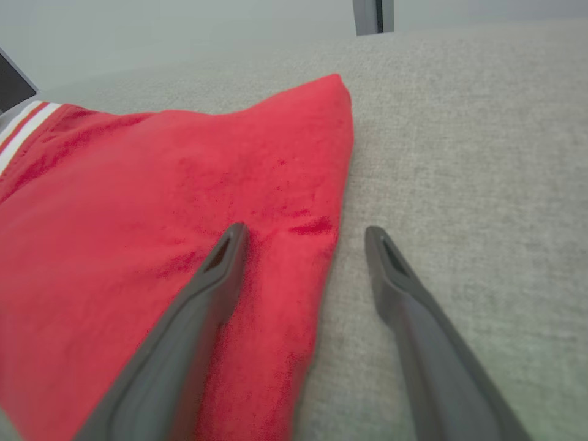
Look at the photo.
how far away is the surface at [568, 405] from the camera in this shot 6.7 cm
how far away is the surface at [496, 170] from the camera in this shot 11.5 cm
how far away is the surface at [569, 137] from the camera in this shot 11.6 cm
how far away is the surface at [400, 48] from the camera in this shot 20.9 cm
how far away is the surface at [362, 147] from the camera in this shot 14.5 cm
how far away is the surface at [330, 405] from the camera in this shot 8.3 cm
